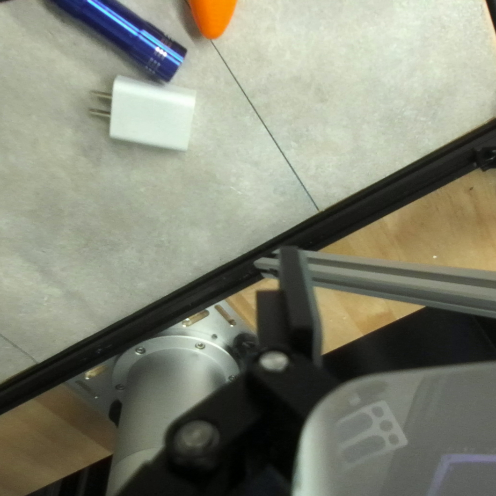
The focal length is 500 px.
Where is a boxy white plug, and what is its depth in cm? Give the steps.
Pixel: (149, 114)
Opposite edges: (136, 141), (146, 82)
Size in the image = sqrt((146 - 136)^2 + (141 - 82)^2) = 60 px
Physical size: about 3.8 cm
Distance = focal length * physical size / size in the image = 500 * 3.8 / 60 = 31.7 cm
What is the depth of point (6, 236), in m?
0.397
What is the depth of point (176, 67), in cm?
31.3
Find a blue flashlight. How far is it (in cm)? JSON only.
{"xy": [142, 48], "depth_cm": 30.7}
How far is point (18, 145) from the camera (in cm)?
35.6
